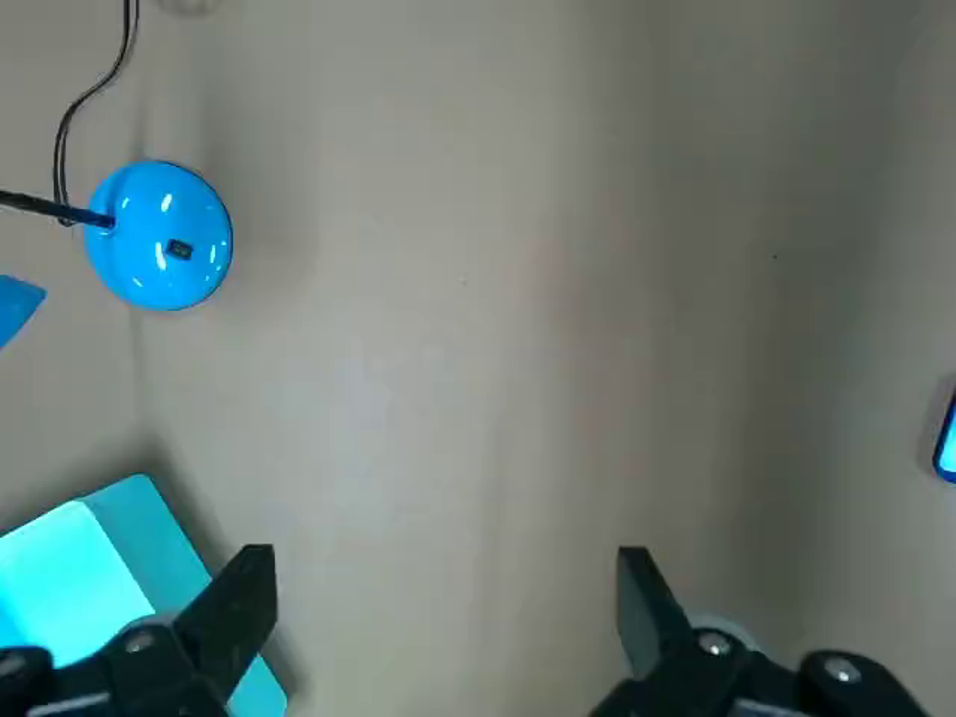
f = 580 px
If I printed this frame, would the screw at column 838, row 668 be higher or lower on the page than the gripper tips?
lower

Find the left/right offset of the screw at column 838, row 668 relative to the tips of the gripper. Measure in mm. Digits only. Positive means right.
65

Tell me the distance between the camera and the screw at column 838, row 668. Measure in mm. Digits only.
89

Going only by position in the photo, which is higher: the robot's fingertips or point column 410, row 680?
the robot's fingertips

